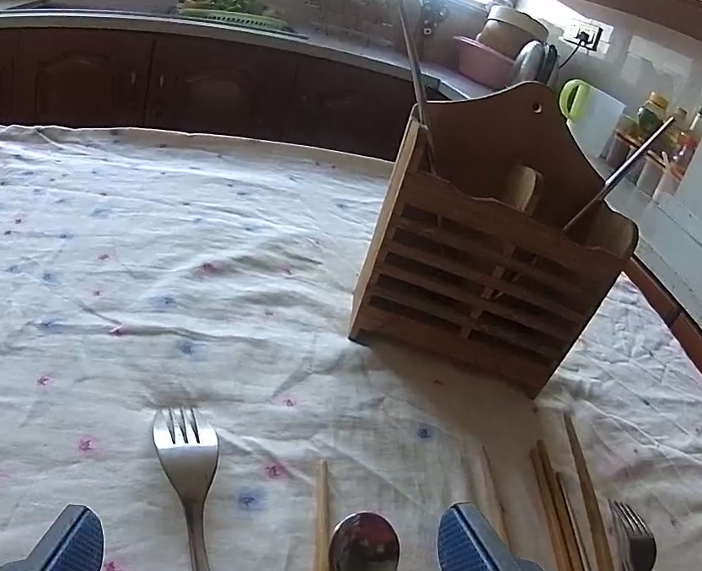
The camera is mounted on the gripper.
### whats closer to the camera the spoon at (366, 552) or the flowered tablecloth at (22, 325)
The spoon

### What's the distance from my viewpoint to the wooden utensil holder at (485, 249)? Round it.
Approx. 29 centimeters

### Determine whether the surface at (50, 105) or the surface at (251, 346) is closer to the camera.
The surface at (251, 346)

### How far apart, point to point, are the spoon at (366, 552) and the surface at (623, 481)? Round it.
Approx. 21 centimeters

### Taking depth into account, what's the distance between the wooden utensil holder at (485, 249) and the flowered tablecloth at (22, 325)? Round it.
Approx. 26 centimeters

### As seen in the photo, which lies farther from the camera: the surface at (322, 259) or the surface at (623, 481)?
The surface at (322, 259)

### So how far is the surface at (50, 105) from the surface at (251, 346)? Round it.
Approx. 116 centimeters

